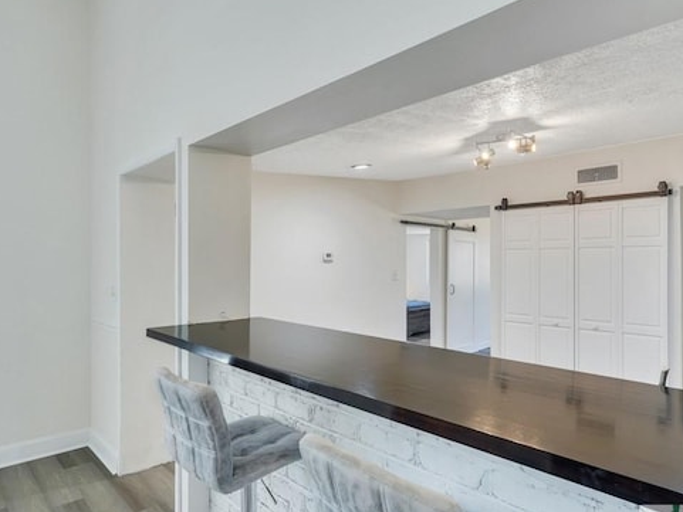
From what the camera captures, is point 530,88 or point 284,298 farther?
point 284,298

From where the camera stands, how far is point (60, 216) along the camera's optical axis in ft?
11.2

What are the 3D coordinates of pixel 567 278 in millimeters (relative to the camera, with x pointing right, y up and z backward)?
(2228, -229, -4471)

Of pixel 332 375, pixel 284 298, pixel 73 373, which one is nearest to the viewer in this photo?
pixel 332 375

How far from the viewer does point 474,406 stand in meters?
0.98

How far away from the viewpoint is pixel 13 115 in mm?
3240

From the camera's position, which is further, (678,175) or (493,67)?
(678,175)

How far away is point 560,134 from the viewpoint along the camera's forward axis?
3760 millimetres

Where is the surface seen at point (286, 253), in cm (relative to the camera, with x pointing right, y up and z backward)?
(-64, 3, -510)

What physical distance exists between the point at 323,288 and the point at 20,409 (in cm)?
315

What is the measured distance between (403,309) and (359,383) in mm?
5194

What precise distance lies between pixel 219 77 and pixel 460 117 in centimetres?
184

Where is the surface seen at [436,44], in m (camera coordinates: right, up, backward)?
(0.24, 0.54, -1.15)

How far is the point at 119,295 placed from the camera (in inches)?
118

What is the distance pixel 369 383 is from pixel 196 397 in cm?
56

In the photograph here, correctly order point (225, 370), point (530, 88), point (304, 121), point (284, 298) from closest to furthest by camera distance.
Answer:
point (304, 121), point (225, 370), point (530, 88), point (284, 298)

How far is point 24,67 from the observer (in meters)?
3.29

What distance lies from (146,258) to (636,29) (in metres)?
2.97

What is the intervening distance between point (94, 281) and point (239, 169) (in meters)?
1.91

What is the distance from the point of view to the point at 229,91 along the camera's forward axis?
1.92 m

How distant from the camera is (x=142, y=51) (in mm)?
2757

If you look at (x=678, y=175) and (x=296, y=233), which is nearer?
(x=678, y=175)

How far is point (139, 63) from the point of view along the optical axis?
9.16 ft
